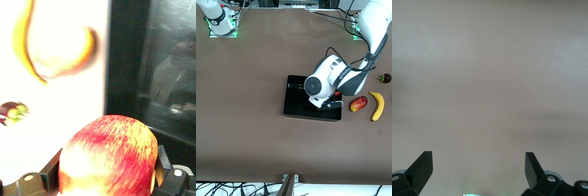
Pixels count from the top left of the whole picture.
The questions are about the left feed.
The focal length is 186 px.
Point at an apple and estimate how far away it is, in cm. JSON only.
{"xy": [112, 153], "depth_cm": 11.3}
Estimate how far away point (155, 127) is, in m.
0.307
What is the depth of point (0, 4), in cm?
35.7
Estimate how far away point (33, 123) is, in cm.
46.8
